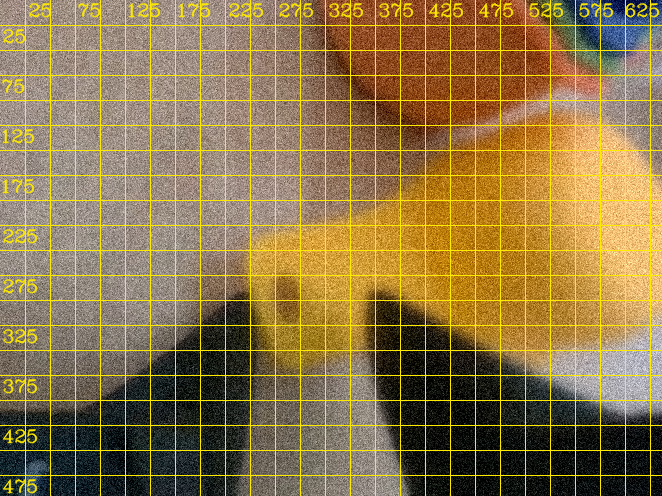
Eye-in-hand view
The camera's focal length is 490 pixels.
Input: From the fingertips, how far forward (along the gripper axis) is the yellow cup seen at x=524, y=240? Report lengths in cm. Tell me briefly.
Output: Around 1.1 cm forward.
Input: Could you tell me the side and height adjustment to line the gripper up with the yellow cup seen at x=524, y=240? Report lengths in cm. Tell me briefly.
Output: Jog 5.2 cm right and 1.2 cm up.
